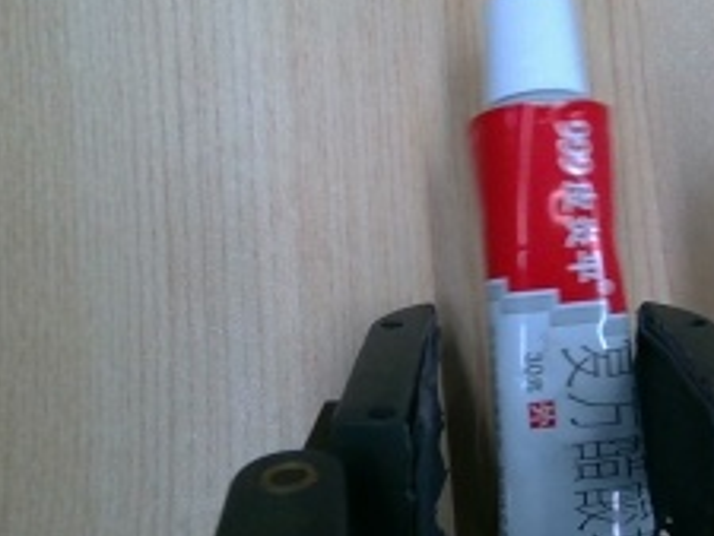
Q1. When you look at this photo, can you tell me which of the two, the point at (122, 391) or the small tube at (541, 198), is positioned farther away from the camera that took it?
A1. point at (122, 391)

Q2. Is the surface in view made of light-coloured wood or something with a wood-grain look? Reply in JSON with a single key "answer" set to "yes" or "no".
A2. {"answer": "yes"}

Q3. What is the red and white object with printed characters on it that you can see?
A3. It is a squeezable tube, probably of ointment or cream.

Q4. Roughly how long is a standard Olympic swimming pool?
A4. An Olympic swimming pool is 50 metres long.

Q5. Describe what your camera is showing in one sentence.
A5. A red and white tube with a white cap and Chinese writing lies on a light wooden surface between two black gripper fingers.

